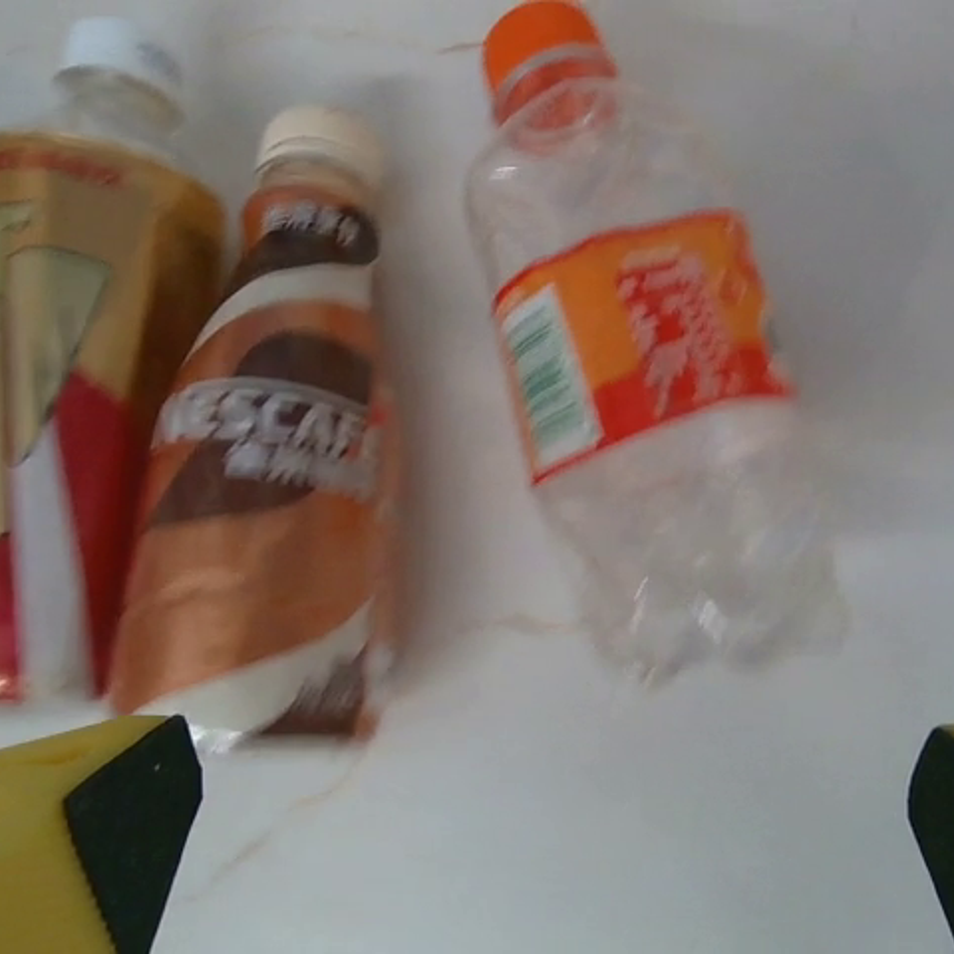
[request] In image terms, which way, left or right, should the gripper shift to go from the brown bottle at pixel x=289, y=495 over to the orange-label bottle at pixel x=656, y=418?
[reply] right
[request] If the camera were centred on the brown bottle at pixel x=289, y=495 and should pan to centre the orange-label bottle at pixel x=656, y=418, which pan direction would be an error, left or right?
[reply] left
